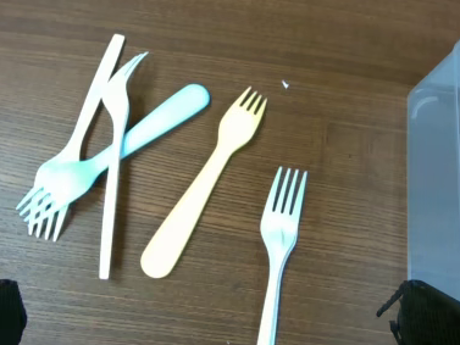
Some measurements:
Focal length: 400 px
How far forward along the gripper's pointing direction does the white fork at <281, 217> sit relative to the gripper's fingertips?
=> Around 16 cm.
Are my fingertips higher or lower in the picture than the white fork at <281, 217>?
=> Lower.
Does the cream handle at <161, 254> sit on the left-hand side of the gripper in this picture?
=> Yes.
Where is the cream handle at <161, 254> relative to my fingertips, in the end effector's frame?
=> Left 3 cm, down 10 cm and forward 14 cm.
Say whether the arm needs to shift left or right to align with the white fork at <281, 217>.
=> Right.
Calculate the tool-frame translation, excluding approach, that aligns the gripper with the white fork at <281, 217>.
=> Right 5 cm and down 9 cm.
